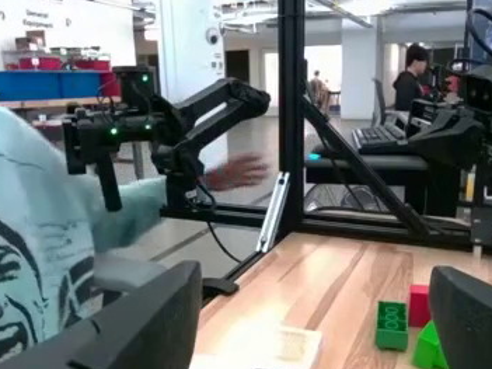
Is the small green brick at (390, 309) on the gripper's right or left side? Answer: Right
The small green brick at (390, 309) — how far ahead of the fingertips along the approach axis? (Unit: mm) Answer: About 327 mm
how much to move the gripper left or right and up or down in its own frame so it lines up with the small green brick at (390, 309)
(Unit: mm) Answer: Right: 115 mm, then down: 225 mm
